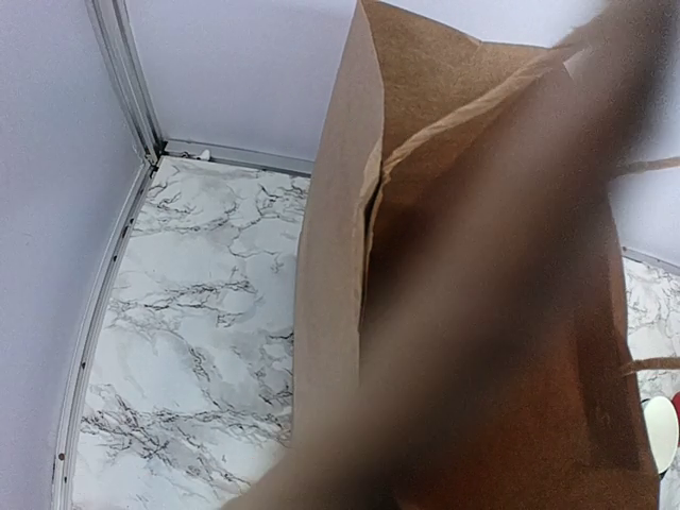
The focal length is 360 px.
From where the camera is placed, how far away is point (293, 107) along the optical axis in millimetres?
401

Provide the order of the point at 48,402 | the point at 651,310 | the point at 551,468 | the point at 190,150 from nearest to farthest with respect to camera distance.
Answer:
the point at 551,468 < the point at 48,402 < the point at 190,150 < the point at 651,310

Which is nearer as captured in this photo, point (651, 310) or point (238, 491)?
point (238, 491)

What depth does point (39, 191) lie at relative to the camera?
0.863 feet

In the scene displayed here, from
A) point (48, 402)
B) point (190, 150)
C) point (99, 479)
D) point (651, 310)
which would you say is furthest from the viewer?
point (651, 310)

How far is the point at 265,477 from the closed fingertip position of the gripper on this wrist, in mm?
292

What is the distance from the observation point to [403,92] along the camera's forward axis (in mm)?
183

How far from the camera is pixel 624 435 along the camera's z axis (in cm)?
9.8

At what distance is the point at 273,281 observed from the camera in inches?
15.83

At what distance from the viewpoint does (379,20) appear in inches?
5.97

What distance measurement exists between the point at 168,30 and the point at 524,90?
1.162 feet

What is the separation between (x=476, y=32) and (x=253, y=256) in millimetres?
339

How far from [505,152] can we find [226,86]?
33.1 cm

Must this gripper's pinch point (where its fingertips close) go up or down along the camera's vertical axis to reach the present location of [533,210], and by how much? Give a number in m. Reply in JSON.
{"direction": "up", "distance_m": 0.081}

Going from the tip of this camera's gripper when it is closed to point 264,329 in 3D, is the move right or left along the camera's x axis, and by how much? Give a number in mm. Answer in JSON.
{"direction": "left", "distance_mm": 90}

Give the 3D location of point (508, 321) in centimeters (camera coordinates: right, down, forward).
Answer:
(9.1, 3.3, 18.7)

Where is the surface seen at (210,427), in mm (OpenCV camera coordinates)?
(-140, 172, 328)

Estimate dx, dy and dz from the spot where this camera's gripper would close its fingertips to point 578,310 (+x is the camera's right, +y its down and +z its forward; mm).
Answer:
(107, -30, 50)

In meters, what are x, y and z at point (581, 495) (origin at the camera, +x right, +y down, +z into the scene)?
(0.100, 0.100, 0.108)

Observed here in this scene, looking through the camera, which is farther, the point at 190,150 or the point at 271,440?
the point at 190,150

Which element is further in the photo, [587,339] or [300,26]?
[300,26]

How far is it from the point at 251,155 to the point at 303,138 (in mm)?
78

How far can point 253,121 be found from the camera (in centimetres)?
42.9

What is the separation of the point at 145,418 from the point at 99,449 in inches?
2.84

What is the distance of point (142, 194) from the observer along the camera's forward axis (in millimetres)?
429

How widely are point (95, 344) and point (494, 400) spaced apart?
0.40 metres

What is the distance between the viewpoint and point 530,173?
0.18m
